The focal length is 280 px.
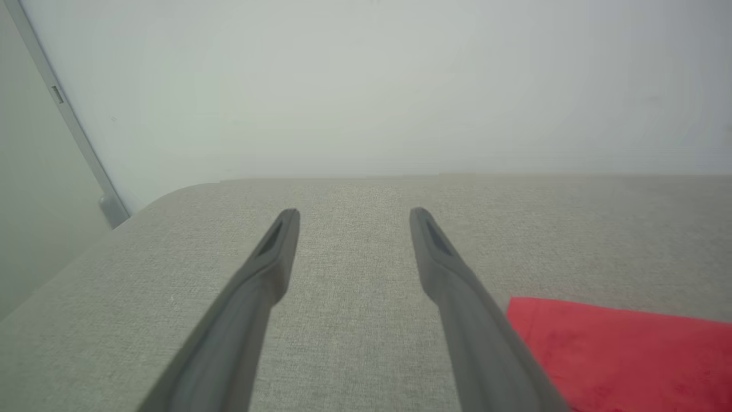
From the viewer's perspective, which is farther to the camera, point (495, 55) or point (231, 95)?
point (231, 95)

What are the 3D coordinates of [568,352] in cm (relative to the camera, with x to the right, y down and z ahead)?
(13.2, 9.8, 17.2)

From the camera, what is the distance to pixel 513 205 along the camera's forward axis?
13.24 inches

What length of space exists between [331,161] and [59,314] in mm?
493

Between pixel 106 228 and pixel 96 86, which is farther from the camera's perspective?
pixel 106 228

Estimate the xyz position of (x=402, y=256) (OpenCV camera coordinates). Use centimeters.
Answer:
(3.8, 5.6, 27.1)

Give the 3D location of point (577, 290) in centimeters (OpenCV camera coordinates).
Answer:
(17.6, 7.5, 22.1)

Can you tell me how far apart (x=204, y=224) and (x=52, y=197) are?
0.546 m

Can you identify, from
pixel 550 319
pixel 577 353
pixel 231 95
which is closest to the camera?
pixel 577 353

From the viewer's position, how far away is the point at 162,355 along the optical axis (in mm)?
204

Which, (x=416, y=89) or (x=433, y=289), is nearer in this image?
(x=433, y=289)

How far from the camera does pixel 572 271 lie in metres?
0.238

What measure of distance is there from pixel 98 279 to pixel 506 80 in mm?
684

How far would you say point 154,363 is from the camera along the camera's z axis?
20.0 cm

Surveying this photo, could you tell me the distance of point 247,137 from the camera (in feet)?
2.075

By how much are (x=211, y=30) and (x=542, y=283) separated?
0.661 m

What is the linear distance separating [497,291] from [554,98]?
490 mm

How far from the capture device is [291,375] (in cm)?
18.6

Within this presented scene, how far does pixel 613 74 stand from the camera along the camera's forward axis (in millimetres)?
501

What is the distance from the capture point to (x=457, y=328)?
66 mm

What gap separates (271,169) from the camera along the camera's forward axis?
67.1cm

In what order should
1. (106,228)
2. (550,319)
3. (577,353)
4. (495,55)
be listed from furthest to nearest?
(106,228) > (495,55) > (550,319) > (577,353)

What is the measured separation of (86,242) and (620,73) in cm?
124.0
